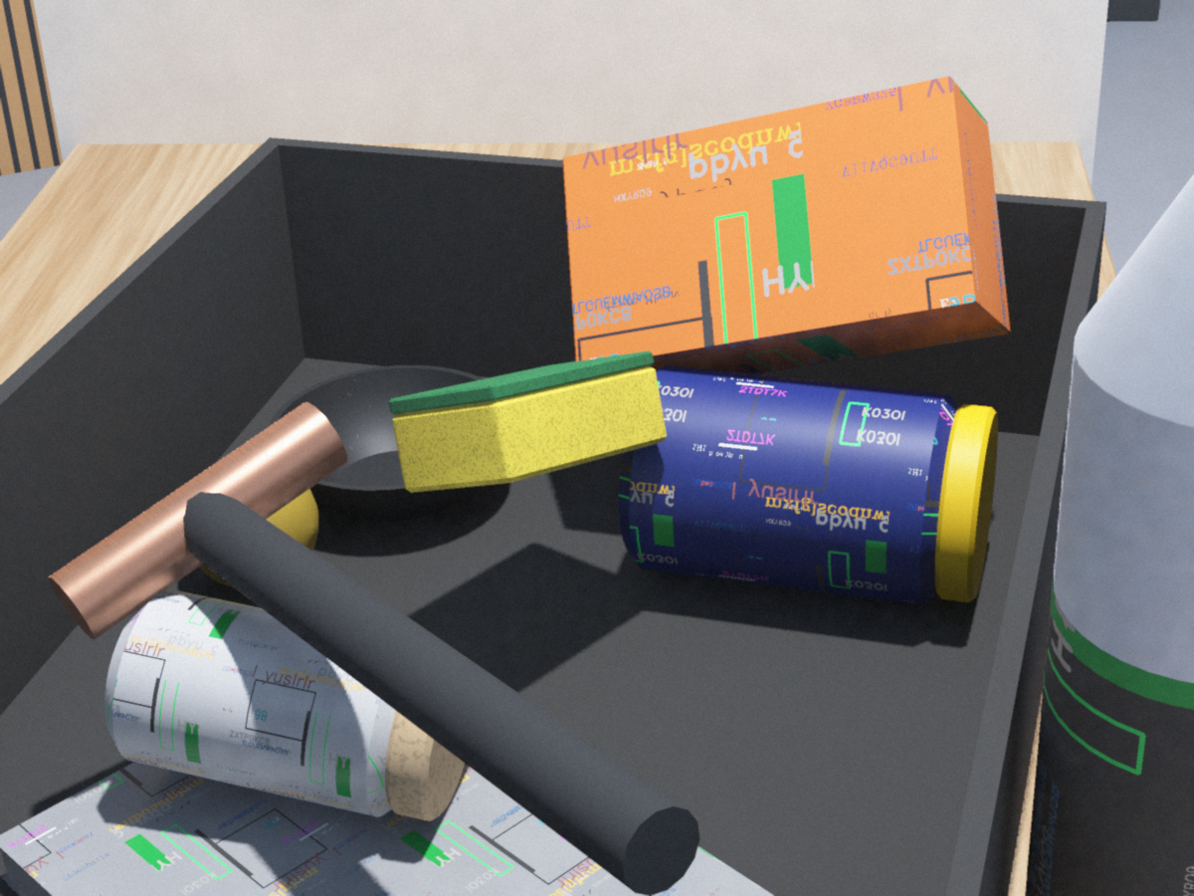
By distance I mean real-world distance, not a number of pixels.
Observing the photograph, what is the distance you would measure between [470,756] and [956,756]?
255 mm

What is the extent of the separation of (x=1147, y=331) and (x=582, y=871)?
0.920 ft

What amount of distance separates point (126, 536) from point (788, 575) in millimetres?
268

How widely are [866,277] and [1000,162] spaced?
464 mm

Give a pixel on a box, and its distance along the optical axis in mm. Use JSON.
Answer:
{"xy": [791, 236], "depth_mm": 834}

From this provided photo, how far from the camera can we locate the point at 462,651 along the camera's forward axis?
83.4 centimetres

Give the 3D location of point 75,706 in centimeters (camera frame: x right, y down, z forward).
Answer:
(-20.6, 10.2, 81.3)

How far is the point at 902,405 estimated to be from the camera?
81.9cm

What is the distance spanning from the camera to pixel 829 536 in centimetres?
81.0

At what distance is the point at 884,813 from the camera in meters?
0.74

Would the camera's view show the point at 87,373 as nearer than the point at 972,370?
Yes

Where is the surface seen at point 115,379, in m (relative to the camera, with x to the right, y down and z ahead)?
(-0.203, -0.029, 0.869)

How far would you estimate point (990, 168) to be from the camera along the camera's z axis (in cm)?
86.2

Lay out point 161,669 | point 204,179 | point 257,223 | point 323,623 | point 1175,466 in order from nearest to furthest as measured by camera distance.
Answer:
point 1175,466, point 323,623, point 161,669, point 257,223, point 204,179

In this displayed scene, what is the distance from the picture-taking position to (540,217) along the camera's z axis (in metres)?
0.98

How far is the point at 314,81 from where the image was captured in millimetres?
1296

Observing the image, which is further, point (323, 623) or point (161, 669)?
point (161, 669)

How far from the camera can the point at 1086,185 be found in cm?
121.5

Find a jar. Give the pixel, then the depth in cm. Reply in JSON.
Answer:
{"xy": [265, 712], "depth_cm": 69.1}
